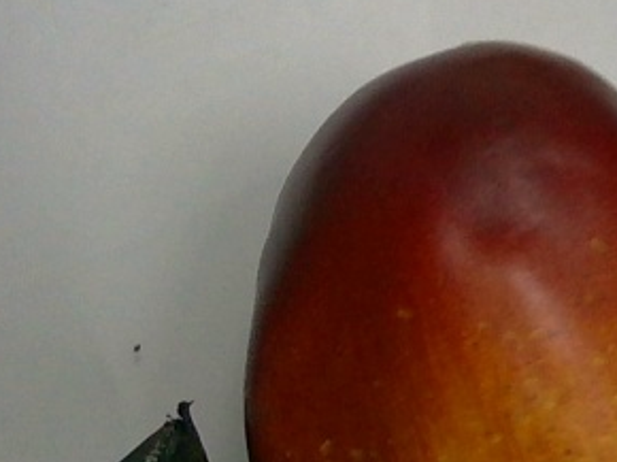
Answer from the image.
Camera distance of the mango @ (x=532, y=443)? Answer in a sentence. In this image, the depth of the mango @ (x=532, y=443) is roughly 7.4 cm.
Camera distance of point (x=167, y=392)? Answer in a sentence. In this image, the depth of point (x=167, y=392) is roughly 14.6 cm.
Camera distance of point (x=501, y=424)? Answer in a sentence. In this image, the depth of point (x=501, y=424) is roughly 7.5 cm.
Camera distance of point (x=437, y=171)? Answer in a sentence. In this image, the depth of point (x=437, y=171) is roughly 9.0 cm.
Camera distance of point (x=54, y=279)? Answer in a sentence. In this image, the depth of point (x=54, y=279) is roughly 16.3 cm.
